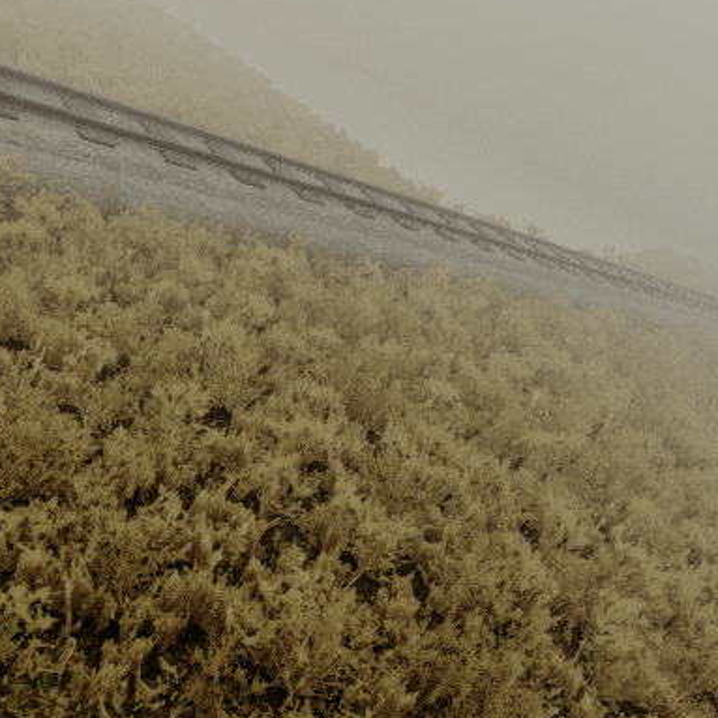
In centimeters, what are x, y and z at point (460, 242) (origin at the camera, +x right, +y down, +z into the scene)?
(244, -274, 1396)

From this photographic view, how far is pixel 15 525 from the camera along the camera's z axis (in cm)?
388

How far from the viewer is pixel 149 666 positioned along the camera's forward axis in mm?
3763

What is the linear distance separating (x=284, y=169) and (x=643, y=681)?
436 inches

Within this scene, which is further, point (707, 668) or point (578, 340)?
point (578, 340)

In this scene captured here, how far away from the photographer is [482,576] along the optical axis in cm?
487

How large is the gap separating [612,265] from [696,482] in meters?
13.9

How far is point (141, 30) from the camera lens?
2309cm

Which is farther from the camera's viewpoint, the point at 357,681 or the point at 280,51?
the point at 280,51

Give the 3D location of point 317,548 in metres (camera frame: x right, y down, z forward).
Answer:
(-0.32, 1.57, 5.05)

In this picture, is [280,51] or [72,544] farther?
[280,51]

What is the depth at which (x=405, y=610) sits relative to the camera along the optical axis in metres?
4.49

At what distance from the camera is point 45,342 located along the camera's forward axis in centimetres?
565

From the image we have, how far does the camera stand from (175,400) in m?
5.51

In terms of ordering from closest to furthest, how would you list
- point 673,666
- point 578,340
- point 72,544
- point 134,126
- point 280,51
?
point 72,544
point 673,666
point 134,126
point 578,340
point 280,51

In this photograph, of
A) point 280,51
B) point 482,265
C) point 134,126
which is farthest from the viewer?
point 280,51

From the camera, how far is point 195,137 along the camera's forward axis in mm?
11952

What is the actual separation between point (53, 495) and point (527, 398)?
6.30 meters

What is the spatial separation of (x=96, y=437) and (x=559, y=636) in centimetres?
433
